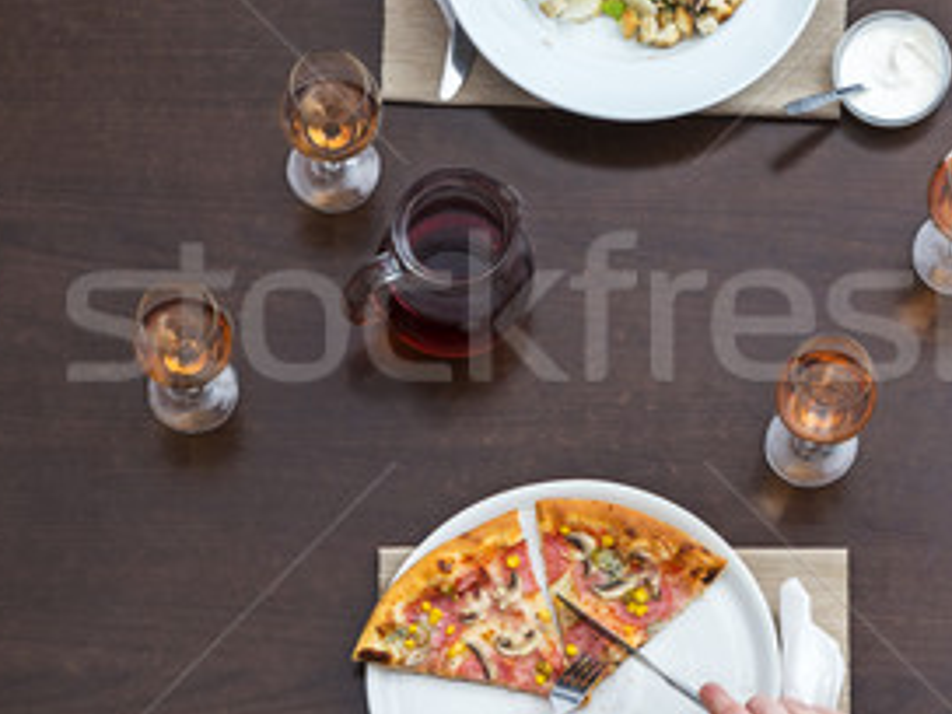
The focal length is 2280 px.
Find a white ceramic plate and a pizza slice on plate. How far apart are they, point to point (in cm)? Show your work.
White ceramic plate: pixel (614, 712), depth ≈ 180.6 cm
Pizza slice on plate: pixel (470, 614), depth ≈ 181.0 cm
Offset in the image plane ≈ 13.8 cm
Depth offset = 181.0 − 180.6 = 0.4 cm
Straight-line distance = √(offset in the image plane² + depth offset²) = √(13.8² + 0.4²) = 13.8 cm
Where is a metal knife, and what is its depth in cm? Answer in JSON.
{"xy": [456, 33], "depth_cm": 190.5}
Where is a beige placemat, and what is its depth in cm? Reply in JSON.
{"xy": [495, 89], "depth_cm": 190.3}
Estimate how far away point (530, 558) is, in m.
1.824
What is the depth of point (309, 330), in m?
1.866
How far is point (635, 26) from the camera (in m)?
1.910
